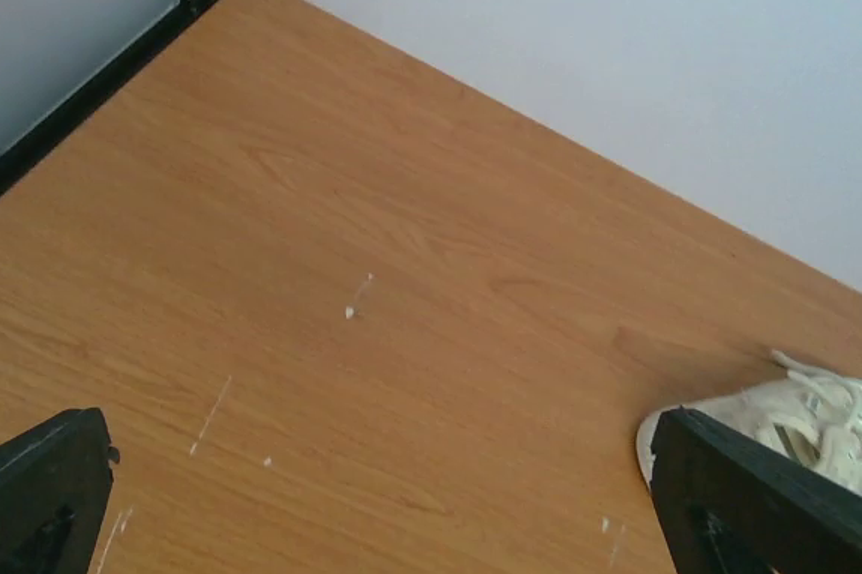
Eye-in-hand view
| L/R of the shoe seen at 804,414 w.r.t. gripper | Right |
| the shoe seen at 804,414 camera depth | 38.3 centimetres |
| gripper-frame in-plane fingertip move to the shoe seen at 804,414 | 28.1 centimetres right, 19.8 centimetres down |
